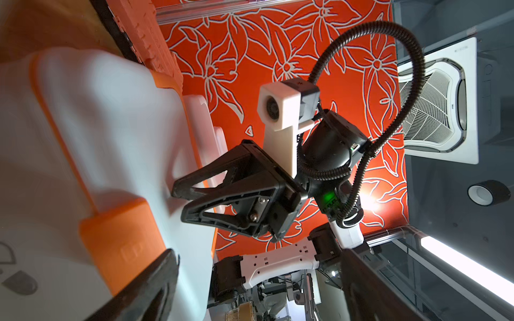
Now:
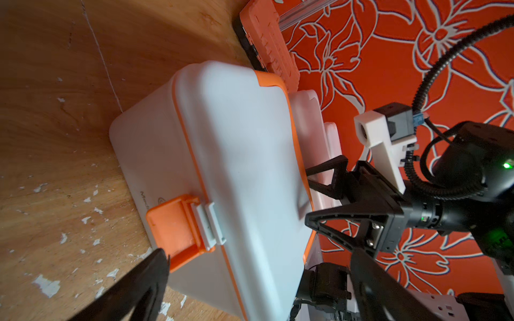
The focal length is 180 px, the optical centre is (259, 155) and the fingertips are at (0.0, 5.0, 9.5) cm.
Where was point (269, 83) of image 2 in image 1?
[164, 85]
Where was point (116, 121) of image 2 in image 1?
out of view
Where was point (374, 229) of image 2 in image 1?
[259, 203]
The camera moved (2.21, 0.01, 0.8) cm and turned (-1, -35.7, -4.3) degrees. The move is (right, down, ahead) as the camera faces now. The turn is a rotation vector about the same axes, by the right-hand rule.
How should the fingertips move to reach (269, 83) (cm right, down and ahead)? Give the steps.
In image 1: (164, 85)
Lens distortion: small
With the camera's turn undone = (164, 85) rotated by (1, 35.7, 4.3) degrees = (289, 86)
Parallax in x = 289 - 269 = 20 px
Pixels from centre = 289 - 259 = 30 px
Depth = (focal length · move right - pixels from centre · move ahead) / parallax = (180 · 2.21 - 30 · 0.8) / 20 = (397.8 - 24) / 20 = 373.8 / 20 = 18.7 cm
Right of the camera ≈ 1.0 cm
Down from the camera ≈ -7.0 cm
Offset = (right, down, depth) - fingertips = (1.0, -7.0, 18.7) - (0.0, 5.0, 9.5) = (1.0, -12.0, 9.2) cm
Between the fingers? no
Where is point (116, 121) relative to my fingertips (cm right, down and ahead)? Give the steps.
In image 1: out of view, so can't triangulate
Depth ≈ 17.8 cm
Right of the camera ≈ -14.2 cm
Down from the camera ≈ -3.2 cm
Offset = (right, down, depth) - fingertips = (-14.2, -3.2, 17.8) - (0.0, 5.0, 9.5) = (-14.2, -8.2, 8.3) cm
Between the fingers? no
